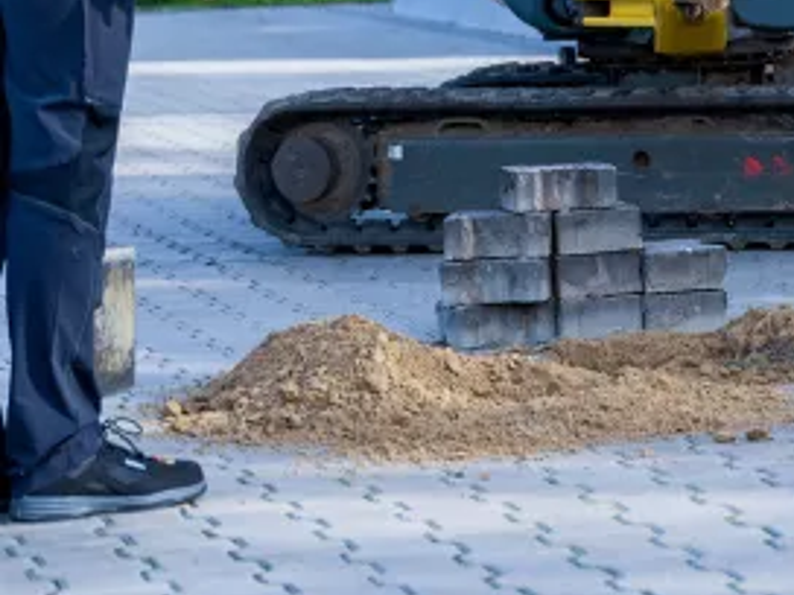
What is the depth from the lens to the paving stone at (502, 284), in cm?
836.7
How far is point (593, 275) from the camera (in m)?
8.44
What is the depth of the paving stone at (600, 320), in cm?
844.5
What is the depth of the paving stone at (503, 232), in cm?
836.7
